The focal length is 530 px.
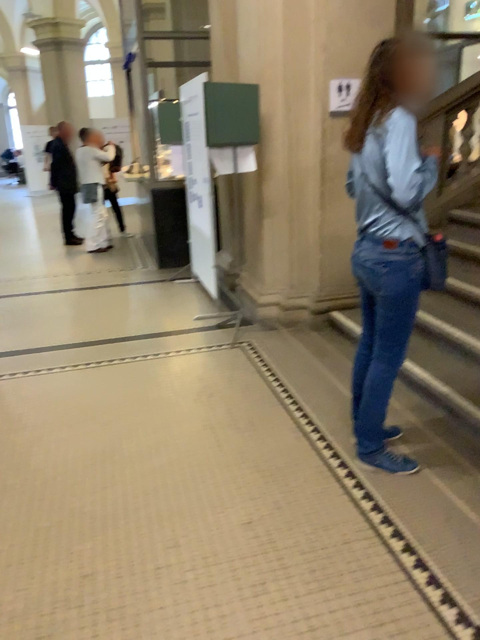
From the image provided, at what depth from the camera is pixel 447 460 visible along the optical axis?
249 cm

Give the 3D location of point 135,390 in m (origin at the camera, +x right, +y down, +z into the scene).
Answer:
(-0.67, 0.45, 3.33)

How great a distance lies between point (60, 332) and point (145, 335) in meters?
0.72

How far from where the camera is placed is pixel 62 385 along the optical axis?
11.3 feet

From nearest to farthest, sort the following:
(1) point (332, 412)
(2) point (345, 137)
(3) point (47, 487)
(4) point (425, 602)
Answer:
(4) point (425, 602)
(2) point (345, 137)
(3) point (47, 487)
(1) point (332, 412)

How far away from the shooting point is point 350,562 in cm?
191

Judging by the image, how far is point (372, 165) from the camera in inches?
80.6

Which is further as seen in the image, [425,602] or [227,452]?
[227,452]

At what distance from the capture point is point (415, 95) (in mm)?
2117

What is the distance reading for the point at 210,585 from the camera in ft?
6.03

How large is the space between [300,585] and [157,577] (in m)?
0.50

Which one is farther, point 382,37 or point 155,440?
point 382,37

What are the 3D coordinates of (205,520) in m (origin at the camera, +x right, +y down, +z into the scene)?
(-0.15, 0.83, 2.15)

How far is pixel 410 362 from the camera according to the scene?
318 cm

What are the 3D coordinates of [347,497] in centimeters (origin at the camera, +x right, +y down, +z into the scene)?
(46, 77, 226)

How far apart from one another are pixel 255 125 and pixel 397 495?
2.74 metres

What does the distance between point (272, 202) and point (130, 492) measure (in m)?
2.62

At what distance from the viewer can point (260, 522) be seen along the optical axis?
6.99ft

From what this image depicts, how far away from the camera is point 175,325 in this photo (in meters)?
4.40

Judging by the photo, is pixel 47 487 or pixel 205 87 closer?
pixel 47 487

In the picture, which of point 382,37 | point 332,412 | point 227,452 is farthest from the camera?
point 382,37

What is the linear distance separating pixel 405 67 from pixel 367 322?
1036 millimetres

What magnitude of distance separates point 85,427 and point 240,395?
36.2 inches
